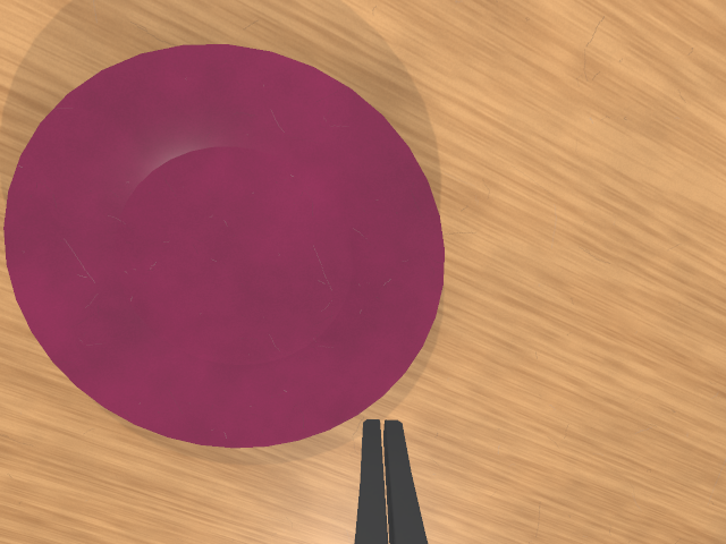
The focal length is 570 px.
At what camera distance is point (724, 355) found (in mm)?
314

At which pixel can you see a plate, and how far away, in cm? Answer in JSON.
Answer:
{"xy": [224, 246], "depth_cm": 27.0}

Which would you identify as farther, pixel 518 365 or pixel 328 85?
pixel 518 365

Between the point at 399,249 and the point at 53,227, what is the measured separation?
0.507ft

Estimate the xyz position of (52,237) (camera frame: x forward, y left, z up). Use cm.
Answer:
(25.5, 13.8, 1.5)

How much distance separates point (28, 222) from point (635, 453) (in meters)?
0.343

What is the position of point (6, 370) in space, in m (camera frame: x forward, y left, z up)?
(0.294, 0.183, -0.050)

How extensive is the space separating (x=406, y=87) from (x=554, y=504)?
0.262m

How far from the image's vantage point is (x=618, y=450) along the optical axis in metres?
0.336

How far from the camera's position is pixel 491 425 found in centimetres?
32.4

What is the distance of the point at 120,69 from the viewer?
8.90 inches

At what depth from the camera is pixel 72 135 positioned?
23.7 cm

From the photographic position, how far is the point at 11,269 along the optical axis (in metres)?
0.255

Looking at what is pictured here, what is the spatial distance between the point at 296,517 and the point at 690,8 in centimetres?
33.0

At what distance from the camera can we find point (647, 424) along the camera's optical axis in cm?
33.0

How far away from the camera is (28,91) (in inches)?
9.58

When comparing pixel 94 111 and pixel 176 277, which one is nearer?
pixel 94 111
